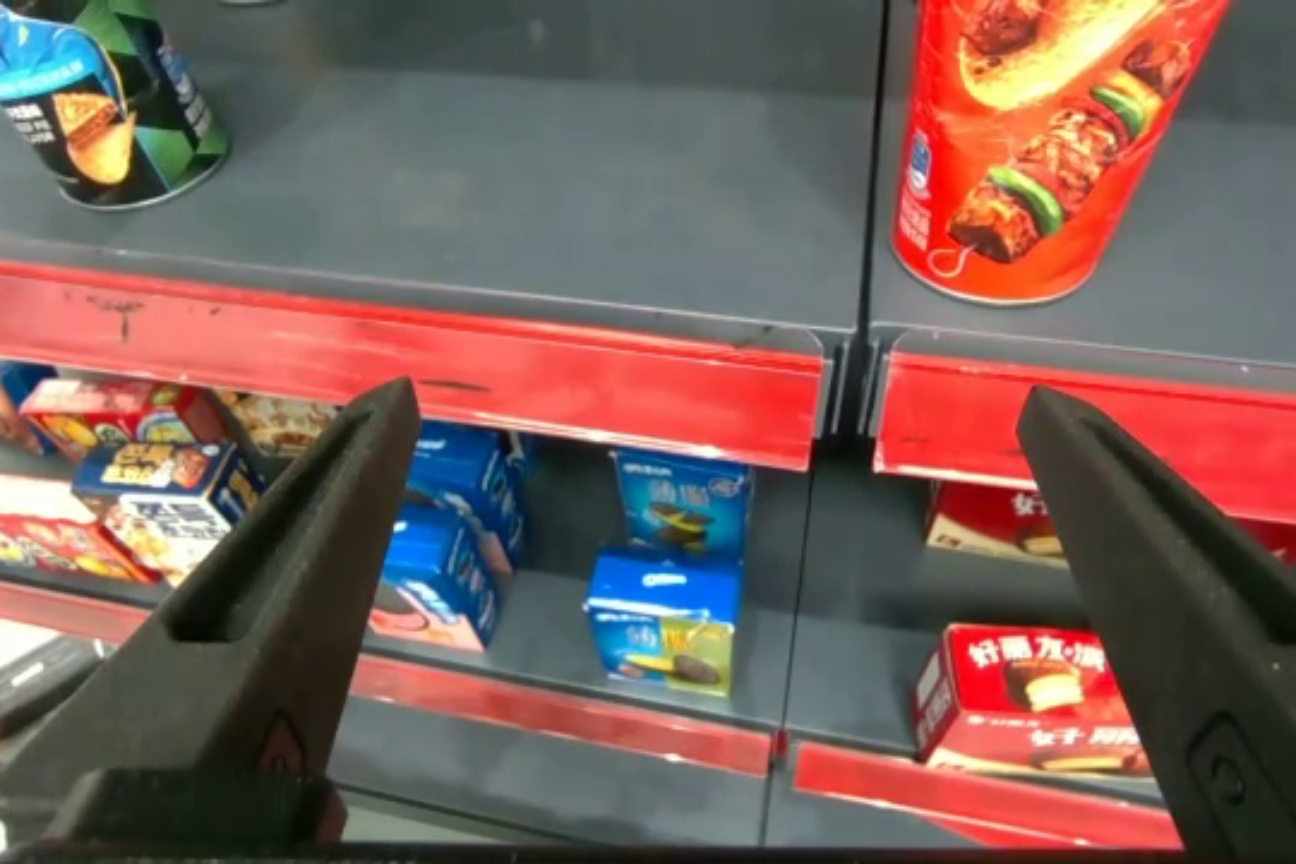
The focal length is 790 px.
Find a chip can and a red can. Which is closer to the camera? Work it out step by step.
Chip can: pixel (78, 63), depth ≈ 26.6 cm
Red can: pixel (1052, 75), depth ≈ 19.1 cm
Depths: 19.1 < 26.6
Closer: red can
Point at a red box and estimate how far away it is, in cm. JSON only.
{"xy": [1016, 697], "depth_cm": 44.5}
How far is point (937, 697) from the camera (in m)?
0.484
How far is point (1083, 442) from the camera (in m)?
0.107
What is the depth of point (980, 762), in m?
0.494
